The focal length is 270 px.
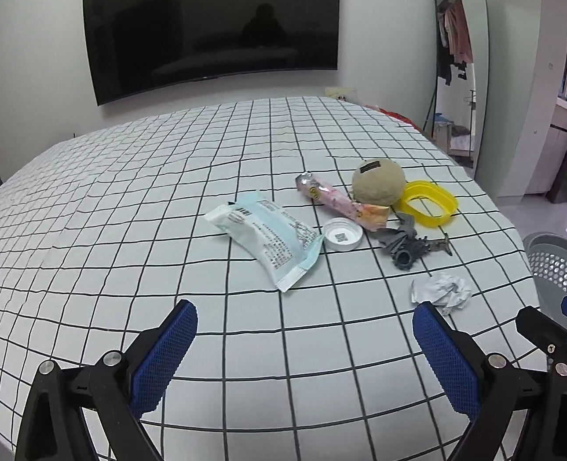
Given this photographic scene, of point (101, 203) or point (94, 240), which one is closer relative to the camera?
point (94, 240)

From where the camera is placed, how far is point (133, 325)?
20.2 centimetres

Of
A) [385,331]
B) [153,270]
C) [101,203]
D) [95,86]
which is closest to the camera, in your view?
[385,331]

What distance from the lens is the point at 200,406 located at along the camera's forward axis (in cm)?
15.3

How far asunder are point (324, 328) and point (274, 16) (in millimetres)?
1422

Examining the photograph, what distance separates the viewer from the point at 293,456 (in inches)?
4.94

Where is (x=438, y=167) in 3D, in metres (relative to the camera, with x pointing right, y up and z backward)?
(0.252, 0.102, -0.380)

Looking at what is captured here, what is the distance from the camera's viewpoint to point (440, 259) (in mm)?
239

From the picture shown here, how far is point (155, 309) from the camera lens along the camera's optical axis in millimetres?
215

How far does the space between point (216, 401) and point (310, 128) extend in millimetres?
484

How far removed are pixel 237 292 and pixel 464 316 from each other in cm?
20.2

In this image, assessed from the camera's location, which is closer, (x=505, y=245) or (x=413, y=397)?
(x=413, y=397)

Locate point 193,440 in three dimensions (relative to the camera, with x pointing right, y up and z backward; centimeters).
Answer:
(-6.4, -14.0, -13.3)

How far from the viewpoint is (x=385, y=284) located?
0.737ft

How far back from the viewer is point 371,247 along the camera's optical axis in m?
0.261

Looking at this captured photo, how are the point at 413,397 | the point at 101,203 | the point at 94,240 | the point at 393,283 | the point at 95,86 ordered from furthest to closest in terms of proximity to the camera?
the point at 95,86 > the point at 101,203 > the point at 94,240 > the point at 393,283 > the point at 413,397

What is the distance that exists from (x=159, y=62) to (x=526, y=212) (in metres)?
2.595

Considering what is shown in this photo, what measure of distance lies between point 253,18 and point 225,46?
0.205 meters

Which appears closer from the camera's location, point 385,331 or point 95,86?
point 385,331

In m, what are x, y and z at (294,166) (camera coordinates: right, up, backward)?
(0.015, 0.093, -0.386)

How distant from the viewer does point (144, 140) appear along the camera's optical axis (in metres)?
0.538

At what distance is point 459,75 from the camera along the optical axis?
1195 mm

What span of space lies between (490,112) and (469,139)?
260 millimetres
